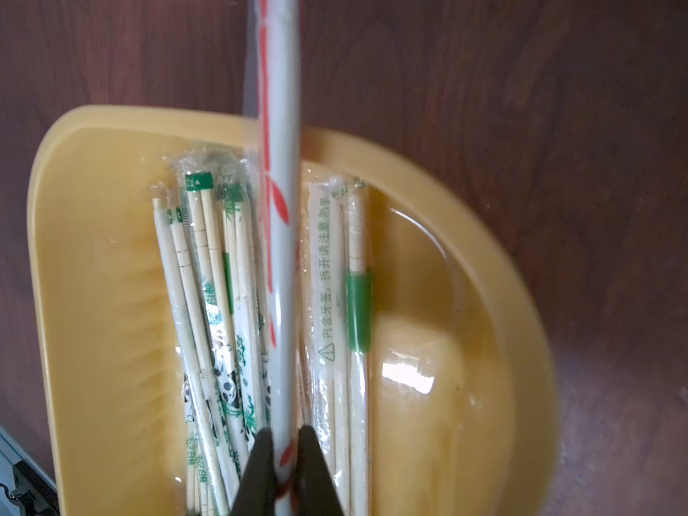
distance to the yellow tray at (78, 302) minus distance to the point at (567, 266) (m): 0.020
range to the point at (407, 1) (m): 0.107
the point at (453, 52) to the yellow tray at (78, 302) straight line (m): 0.165
